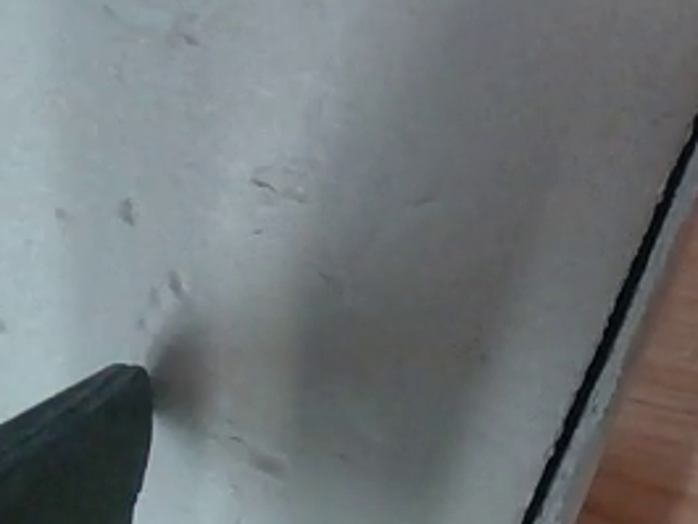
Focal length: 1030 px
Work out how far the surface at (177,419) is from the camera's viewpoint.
15.6cm, roughly.
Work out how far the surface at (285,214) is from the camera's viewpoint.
14.0cm, roughly.
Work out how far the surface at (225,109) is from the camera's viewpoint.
14.0cm, roughly.
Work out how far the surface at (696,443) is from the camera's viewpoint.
19.2cm, roughly.
